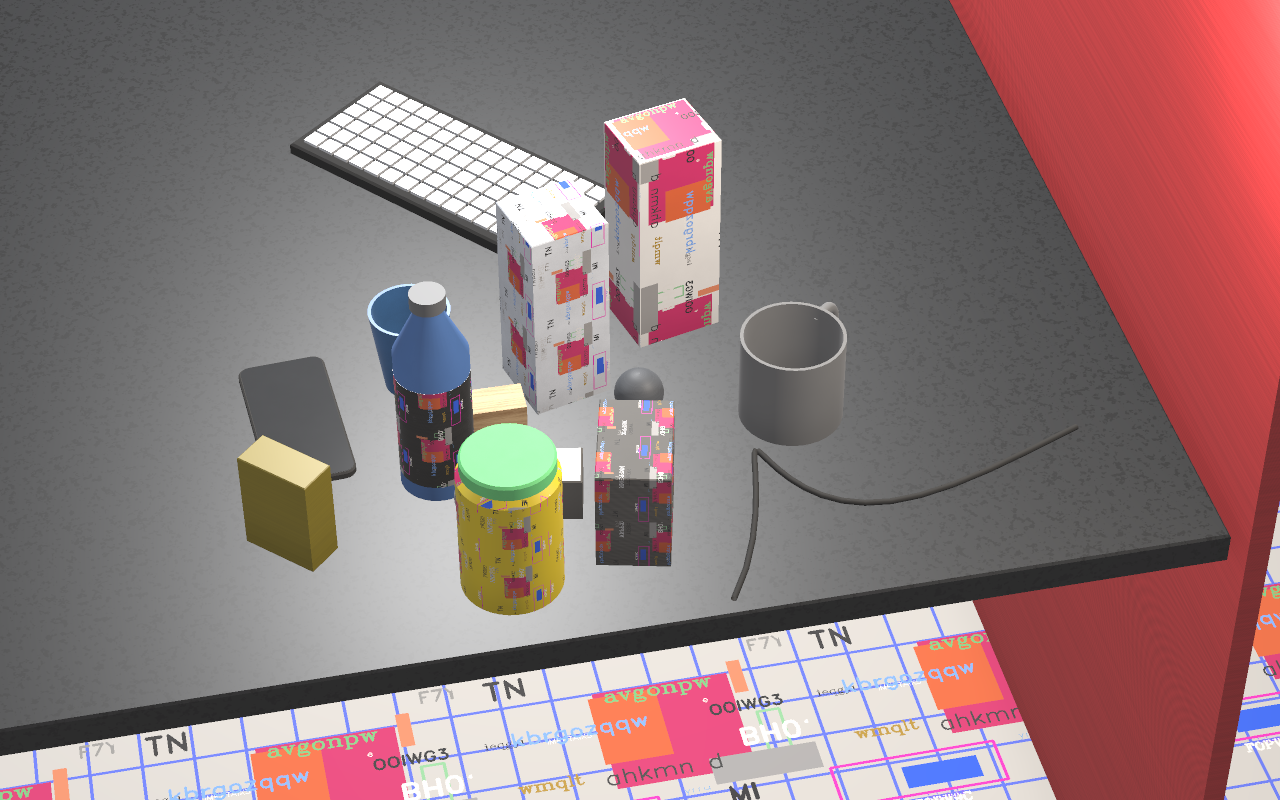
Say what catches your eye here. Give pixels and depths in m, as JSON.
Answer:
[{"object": "bottle", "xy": [431, 394], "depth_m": 2.453}, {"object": "jar", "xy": [510, 519], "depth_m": 2.353}]

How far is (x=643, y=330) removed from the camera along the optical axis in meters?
2.666

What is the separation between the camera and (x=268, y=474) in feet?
7.947

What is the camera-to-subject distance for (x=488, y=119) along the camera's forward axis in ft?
9.627

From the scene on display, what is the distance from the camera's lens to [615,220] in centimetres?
263.6

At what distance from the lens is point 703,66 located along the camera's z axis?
9.841 feet

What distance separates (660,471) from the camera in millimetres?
2415

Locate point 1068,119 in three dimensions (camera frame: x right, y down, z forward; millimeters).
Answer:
(395, -259, 2802)

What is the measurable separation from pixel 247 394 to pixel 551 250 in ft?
1.031

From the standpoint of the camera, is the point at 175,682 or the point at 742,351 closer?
the point at 175,682

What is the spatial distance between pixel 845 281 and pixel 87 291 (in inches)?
26.95

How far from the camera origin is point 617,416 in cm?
246.4

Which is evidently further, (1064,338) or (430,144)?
(430,144)

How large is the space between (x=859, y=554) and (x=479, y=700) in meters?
0.895

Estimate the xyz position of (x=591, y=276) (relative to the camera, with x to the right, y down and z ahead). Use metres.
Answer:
(-0.041, -0.103, 2.542)

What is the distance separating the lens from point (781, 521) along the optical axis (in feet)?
8.239

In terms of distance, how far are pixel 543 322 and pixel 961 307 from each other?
0.407m

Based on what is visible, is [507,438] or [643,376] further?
[643,376]
